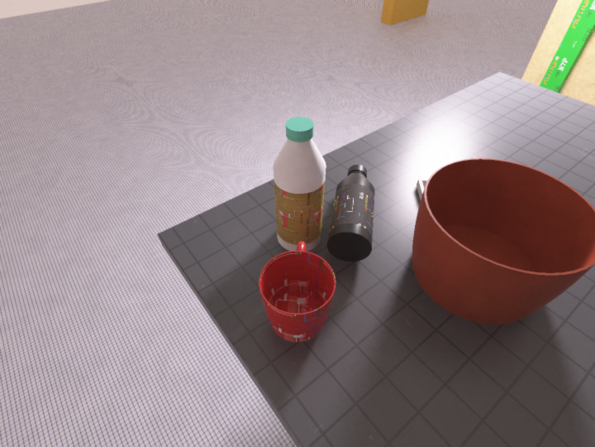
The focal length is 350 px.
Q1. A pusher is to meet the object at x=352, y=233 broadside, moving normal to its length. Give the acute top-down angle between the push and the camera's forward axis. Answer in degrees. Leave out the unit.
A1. 79

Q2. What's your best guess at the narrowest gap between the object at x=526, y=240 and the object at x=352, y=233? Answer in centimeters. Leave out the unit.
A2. 5.0

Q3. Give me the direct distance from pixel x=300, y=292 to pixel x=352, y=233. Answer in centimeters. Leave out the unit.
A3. 9.6

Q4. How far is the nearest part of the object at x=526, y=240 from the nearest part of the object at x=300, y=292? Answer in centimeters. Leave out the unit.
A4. 10.9

